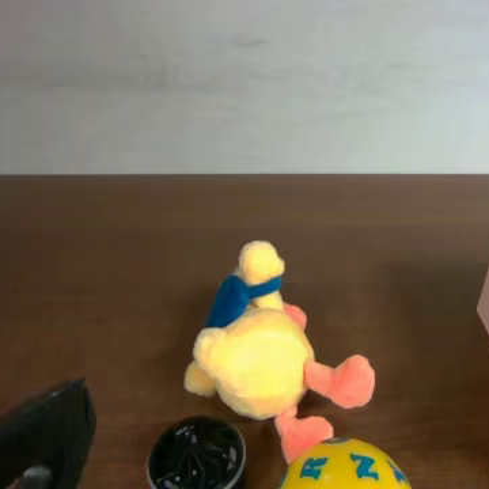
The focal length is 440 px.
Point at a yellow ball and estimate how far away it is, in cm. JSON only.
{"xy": [344, 463], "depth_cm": 18.9}
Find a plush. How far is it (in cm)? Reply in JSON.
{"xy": [256, 366], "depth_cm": 25.6}
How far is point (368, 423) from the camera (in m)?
0.28
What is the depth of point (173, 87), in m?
0.56
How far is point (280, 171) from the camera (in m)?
0.62
